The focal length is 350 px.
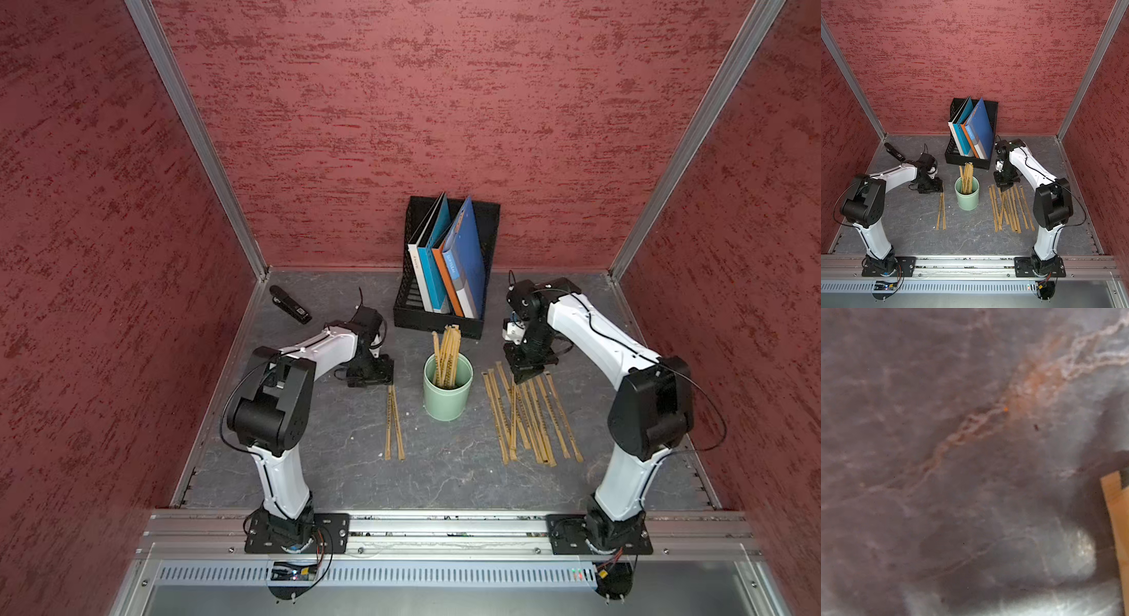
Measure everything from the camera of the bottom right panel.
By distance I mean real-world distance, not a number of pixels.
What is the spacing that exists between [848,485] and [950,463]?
0.073 ft

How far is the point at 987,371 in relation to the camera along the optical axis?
76 millimetres

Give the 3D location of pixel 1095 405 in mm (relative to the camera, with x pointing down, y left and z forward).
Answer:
(-13, -29, 78)

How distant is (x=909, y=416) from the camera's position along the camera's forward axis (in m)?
0.079

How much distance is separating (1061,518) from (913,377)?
0.047 metres

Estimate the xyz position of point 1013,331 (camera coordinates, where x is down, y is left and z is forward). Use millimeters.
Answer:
(-26, -9, 74)

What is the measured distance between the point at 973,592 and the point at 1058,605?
2.5cm

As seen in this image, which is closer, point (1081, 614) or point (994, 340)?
point (994, 340)

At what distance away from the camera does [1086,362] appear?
75mm

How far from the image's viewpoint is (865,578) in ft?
0.299

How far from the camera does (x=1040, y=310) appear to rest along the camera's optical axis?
72 millimetres

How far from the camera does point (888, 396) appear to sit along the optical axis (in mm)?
78

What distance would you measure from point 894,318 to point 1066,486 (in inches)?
1.99

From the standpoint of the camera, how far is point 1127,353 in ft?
0.245

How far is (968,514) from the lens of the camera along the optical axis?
0.086 meters

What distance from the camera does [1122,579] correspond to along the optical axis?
0.091 meters

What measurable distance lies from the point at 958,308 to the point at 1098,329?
3.0cm

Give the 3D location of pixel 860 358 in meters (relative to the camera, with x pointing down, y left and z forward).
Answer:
(-0.019, 0.022, 0.076)
